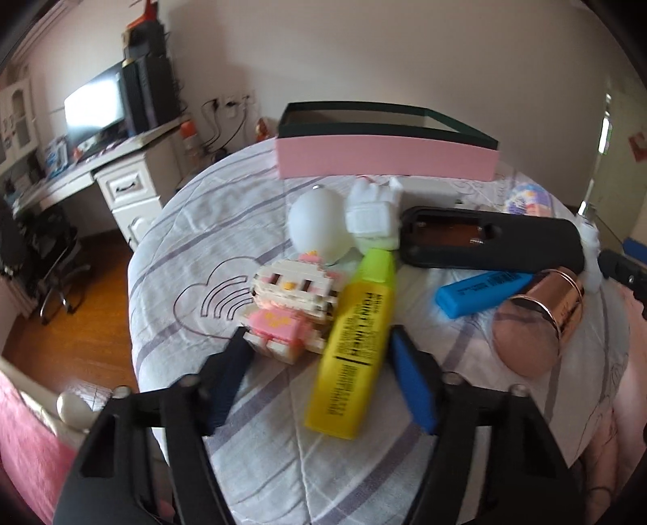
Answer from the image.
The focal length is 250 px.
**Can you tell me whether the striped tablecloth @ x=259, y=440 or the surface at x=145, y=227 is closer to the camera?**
the striped tablecloth @ x=259, y=440

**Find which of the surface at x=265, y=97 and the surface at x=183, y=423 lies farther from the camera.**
the surface at x=265, y=97

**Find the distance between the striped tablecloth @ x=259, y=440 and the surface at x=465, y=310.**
0.119 m

